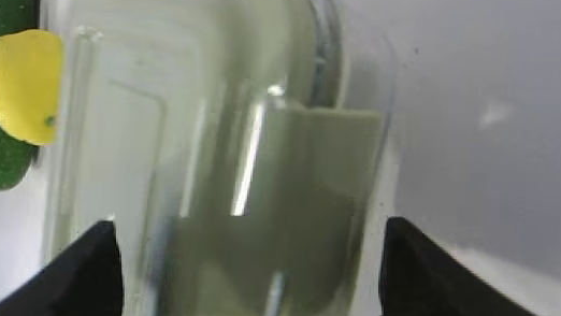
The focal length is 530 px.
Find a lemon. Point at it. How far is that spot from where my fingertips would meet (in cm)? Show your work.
Where the fingertips would meet: at (247, 255), depth ≈ 12.1 cm
Lemon: at (19, 62), depth ≈ 25.3 cm
Forward = object depth - fingertip depth = 25.3 - 12.1 = 13.2 cm
Right of the fingertips ≈ -11.0 cm
Down from the fingertips ≈ -6.5 cm
Straight-line distance = sqrt(forward^2 + right^2 + down^2) = sqrt(13.2^2 + (-11.0)^2 + (-6.5)^2) = 18.4 cm
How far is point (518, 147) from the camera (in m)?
0.115
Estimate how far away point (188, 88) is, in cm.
10.6
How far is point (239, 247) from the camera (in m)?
0.101
